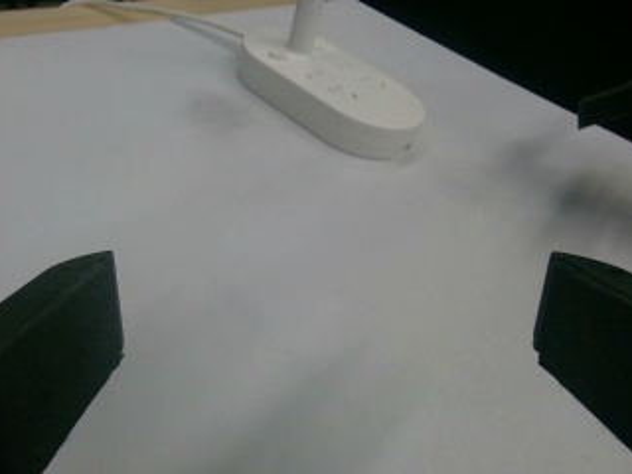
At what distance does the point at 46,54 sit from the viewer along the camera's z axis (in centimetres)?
32.5

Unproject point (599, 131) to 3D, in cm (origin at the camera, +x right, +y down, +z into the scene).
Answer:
(32.8, -12.3, 51.7)

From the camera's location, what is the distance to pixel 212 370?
0.190 metres

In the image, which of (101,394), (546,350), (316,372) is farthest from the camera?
(316,372)

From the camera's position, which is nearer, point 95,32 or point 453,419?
point 453,419

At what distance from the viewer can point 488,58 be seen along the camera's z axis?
65.3 cm

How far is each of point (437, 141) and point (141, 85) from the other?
0.259m

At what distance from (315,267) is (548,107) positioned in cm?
43.0

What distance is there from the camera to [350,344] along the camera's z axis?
22.1cm

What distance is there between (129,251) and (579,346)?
20.3 centimetres

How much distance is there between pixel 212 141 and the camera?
12.05 inches

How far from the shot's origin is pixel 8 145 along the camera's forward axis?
24.8 centimetres

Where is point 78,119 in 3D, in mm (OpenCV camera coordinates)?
(-163, -80, 282)

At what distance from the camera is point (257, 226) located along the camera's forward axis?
10.23 inches

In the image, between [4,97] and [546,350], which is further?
[4,97]

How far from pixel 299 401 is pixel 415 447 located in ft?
0.182

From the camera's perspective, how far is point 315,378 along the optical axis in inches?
7.97
